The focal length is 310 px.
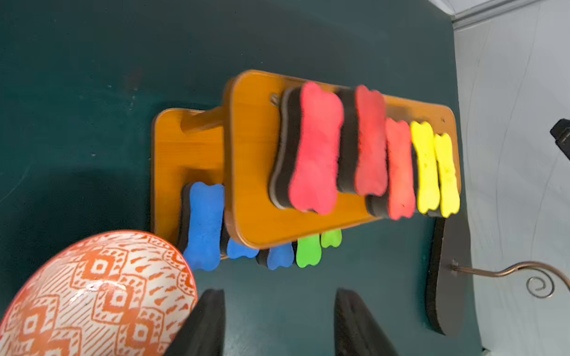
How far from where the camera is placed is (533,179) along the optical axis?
0.66 meters

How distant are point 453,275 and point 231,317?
46.8 centimetres

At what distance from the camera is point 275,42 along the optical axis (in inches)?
14.50

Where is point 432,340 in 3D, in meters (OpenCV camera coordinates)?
(0.259, 0.263, 0.594)

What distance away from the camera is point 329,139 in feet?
0.62

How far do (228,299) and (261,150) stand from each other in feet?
0.66

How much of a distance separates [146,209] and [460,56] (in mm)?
801

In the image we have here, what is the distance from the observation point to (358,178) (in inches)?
8.07

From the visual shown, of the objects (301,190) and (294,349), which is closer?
(301,190)

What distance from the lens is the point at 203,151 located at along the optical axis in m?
0.30

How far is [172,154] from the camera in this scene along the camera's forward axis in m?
0.28

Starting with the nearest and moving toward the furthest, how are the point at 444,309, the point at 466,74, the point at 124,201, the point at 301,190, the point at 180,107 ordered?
the point at 301,190, the point at 124,201, the point at 180,107, the point at 444,309, the point at 466,74

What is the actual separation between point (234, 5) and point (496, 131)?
66.1 cm

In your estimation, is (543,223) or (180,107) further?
(543,223)

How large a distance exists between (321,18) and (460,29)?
0.53 metres

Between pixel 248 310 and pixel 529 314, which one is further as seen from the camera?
pixel 529 314

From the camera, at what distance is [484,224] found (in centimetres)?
73.0

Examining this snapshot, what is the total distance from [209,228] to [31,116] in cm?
15.6

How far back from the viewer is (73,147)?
24.0cm

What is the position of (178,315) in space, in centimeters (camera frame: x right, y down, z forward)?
(-8.1, 9.5, 25.1)

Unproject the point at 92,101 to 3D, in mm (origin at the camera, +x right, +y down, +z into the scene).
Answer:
(-157, -59, 247)

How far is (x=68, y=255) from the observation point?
0.20 meters

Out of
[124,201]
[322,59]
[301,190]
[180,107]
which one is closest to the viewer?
[301,190]
